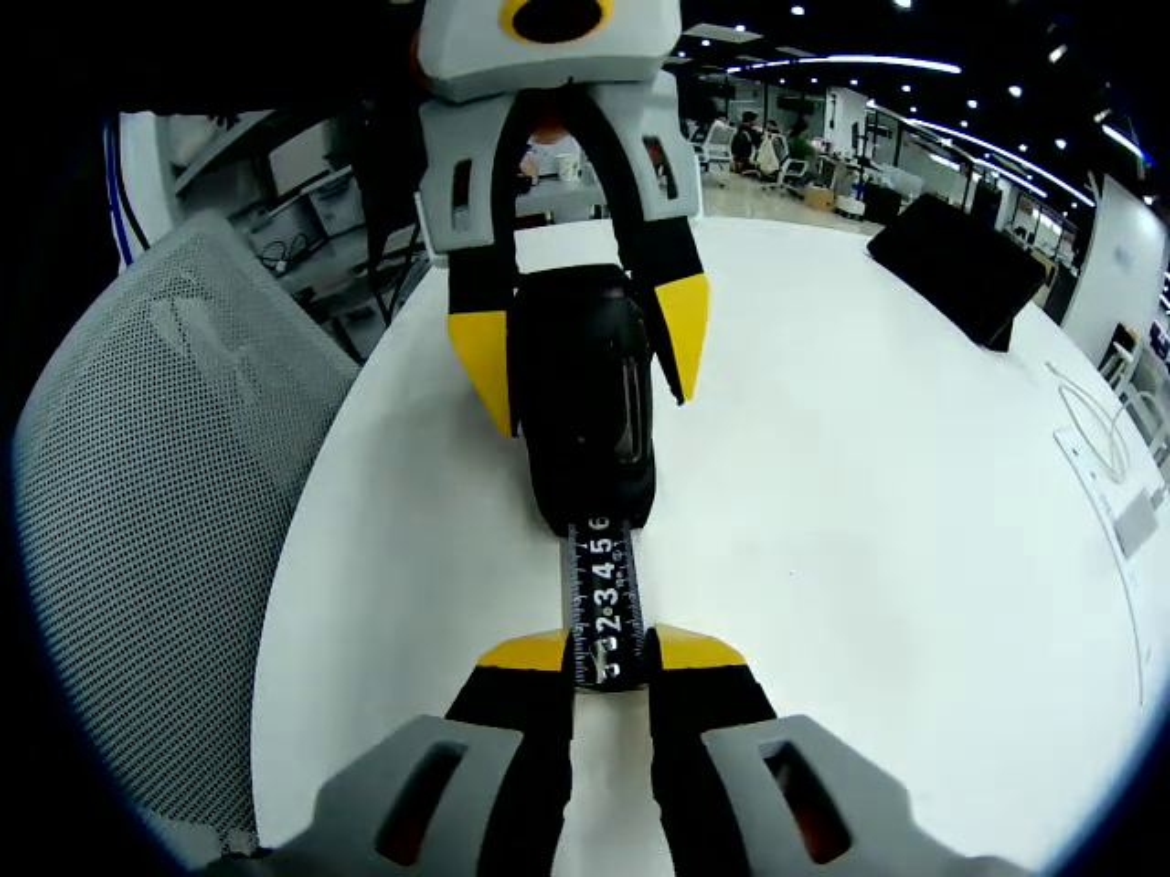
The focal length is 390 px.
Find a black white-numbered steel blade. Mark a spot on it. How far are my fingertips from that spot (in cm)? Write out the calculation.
Where the fingertips would meet: at (611, 625), depth ≈ 12.5 cm
Black white-numbered steel blade: at (604, 580), depth ≈ 12.7 cm
Ahead = object depth - fingertip depth = 12.7 - 12.5 = 0.2 cm
Right of the fingertips ≈ -0.3 cm
Down from the fingertips ≈ -1.7 cm
Straight-line distance = √(ahead² + right² + down²) = √(0.2² + (-0.3)² + (-1.7)²) = 1.7 cm
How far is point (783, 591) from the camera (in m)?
0.128
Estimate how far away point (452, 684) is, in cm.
11.2
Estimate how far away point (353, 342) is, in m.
1.319
